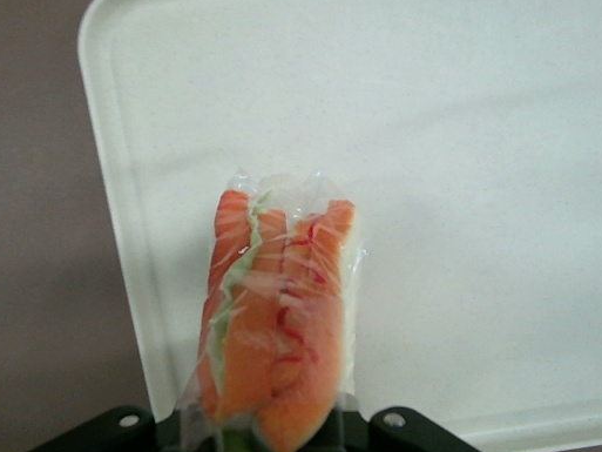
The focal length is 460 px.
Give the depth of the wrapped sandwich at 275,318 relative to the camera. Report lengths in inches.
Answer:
4.7 in
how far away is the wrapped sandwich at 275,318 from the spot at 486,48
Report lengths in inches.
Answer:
7.1 in
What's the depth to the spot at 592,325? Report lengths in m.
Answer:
0.237 m
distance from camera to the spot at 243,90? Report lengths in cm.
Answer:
22.8 cm
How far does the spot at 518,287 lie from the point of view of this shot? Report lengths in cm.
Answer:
23.6 cm
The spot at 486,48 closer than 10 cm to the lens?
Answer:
no
